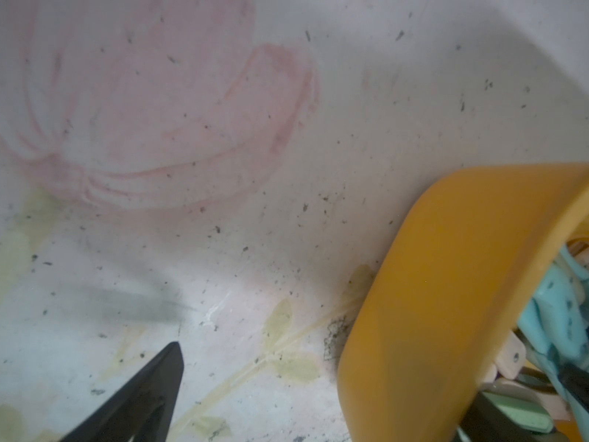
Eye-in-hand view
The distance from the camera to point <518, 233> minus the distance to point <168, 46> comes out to -1 inch.
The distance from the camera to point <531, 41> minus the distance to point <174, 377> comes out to 1 inch.
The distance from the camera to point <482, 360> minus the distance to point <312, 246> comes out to -2 inches.
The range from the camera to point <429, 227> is 4 inches.
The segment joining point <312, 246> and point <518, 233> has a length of 3 inches.
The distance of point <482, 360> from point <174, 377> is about 4 inches.
